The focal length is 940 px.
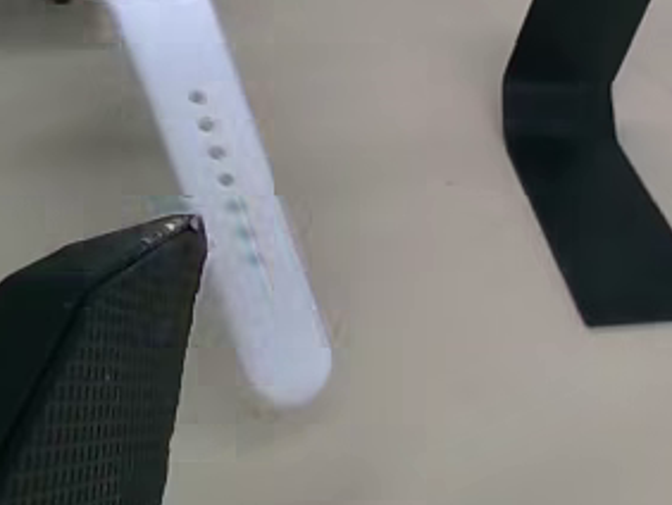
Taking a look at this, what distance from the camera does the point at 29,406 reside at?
0.219 feet

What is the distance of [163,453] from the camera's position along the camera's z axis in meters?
0.09

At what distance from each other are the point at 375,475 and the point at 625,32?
0.685 feet

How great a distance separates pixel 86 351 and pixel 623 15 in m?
0.32

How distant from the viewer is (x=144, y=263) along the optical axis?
0.09 meters

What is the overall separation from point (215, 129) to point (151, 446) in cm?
15.2

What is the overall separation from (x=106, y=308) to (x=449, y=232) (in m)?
0.26

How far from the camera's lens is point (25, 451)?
0.214 feet

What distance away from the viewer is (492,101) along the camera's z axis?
0.39 meters

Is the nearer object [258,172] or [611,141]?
[258,172]

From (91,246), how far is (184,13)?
6.07 inches

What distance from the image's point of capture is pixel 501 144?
1.213 ft

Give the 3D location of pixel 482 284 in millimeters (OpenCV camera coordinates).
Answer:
(49, 10, 314)

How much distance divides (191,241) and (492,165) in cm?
27.1

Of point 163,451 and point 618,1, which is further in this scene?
point 618,1

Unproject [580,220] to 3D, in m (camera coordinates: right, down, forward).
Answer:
(0.090, -0.012, 0.342)

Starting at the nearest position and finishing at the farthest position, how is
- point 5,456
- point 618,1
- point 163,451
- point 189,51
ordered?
1. point 5,456
2. point 163,451
3. point 189,51
4. point 618,1

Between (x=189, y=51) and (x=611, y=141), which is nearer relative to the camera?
(x=189, y=51)

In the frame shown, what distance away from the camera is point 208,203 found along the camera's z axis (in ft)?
0.77

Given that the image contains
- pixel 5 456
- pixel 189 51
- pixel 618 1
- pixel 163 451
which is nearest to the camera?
pixel 5 456

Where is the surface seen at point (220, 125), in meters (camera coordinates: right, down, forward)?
(-0.028, -0.032, 0.233)

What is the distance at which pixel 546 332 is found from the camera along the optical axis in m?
0.30

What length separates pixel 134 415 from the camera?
0.276 ft
